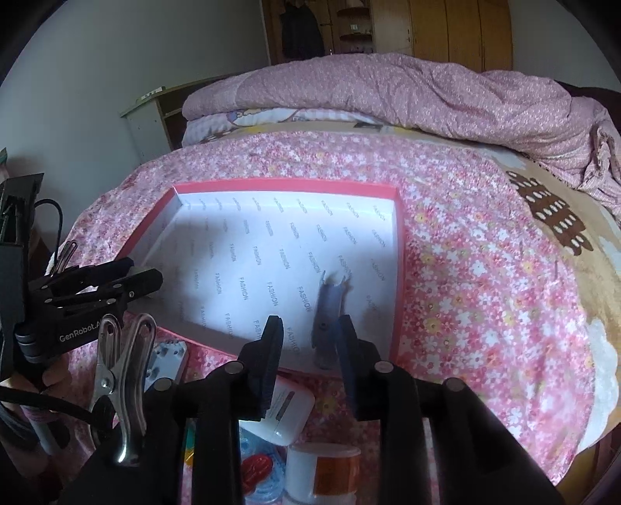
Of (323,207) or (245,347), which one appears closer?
(245,347)

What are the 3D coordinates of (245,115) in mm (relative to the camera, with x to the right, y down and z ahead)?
(-219, -484, 665)

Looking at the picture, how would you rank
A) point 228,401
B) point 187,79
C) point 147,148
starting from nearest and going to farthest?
point 228,401 → point 147,148 → point 187,79

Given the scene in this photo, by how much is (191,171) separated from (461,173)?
481mm

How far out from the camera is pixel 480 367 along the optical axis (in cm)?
12.1

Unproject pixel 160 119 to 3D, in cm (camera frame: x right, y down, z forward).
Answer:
(-88.4, -82.9, 100.5)

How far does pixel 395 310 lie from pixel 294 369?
80 mm

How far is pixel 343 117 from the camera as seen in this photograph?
59.7 centimetres

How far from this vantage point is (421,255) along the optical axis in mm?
195

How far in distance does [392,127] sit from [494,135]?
11.13 inches

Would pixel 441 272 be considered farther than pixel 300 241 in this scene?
No

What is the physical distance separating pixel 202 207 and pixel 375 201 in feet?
0.69

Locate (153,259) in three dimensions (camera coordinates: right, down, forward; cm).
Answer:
(-18.3, -0.3, 23.3)

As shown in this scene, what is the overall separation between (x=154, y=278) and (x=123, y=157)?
1.61 meters

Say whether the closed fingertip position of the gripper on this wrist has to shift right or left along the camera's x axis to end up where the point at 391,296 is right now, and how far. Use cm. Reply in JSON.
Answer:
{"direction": "right", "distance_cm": 6.1}

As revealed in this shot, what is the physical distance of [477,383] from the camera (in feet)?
0.38

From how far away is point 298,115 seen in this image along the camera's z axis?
62.7 cm

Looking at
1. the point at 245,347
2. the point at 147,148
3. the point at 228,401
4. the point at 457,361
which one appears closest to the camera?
the point at 228,401

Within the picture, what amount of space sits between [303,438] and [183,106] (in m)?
1.07

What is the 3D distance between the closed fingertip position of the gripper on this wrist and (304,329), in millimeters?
42

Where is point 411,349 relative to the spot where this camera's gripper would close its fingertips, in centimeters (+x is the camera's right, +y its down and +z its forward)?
(6.9, 2.5, 2.0)

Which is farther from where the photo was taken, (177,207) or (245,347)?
(177,207)

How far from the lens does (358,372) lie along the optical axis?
0.08m

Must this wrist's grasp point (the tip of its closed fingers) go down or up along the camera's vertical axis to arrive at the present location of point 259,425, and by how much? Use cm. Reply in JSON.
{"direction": "down", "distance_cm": 5.6}

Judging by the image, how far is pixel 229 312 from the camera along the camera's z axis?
0.18 meters

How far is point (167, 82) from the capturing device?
1.20m

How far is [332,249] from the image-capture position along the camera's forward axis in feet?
0.69
